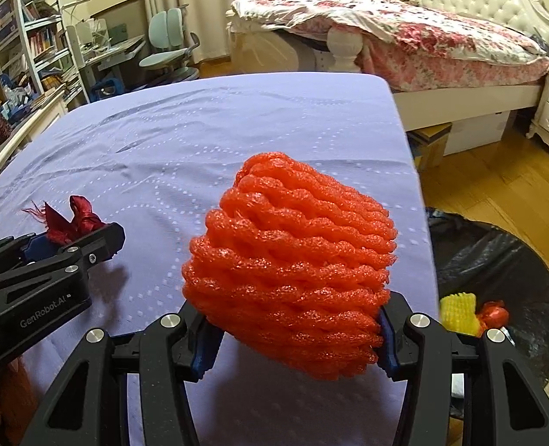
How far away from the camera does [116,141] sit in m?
0.321

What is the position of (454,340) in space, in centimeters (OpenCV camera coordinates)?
(5.8, 4.0, 6.8)

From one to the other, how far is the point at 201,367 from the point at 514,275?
0.414 m

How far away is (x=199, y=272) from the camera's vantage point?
0.075 meters

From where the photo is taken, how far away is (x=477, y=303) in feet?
0.973

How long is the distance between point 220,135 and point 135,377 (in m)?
0.245

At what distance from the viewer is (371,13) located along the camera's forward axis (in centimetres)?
65.5

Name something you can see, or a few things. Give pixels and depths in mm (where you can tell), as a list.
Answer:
- wood floor [514, 183]: 942 mm
- yellow foam net [459, 312]
- black trash bag [514, 266]: 268 mm
- orange foam fruit net [292, 266]
- orange-red scrap [494, 314]: 268 mm

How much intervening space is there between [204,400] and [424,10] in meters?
2.165

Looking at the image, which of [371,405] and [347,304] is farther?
[371,405]

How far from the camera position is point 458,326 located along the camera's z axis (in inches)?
10.21

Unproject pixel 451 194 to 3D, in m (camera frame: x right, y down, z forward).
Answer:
(0.751, -0.113, 0.962)

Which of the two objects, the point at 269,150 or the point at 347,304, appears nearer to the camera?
the point at 347,304

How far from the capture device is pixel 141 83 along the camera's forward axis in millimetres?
2299

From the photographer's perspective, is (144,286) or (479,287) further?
(479,287)

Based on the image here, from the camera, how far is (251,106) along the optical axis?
12.63 inches

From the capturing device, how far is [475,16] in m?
1.296

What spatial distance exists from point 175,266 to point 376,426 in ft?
0.499
